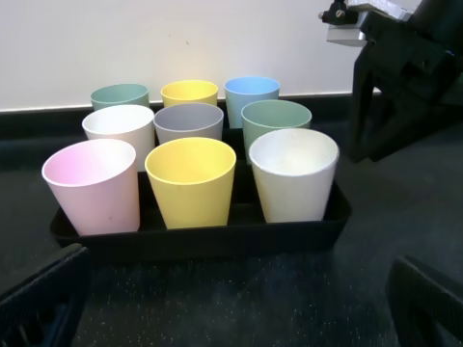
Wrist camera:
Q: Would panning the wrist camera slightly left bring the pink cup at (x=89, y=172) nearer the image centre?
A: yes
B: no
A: A
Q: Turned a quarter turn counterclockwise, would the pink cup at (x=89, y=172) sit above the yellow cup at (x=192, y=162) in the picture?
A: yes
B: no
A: B
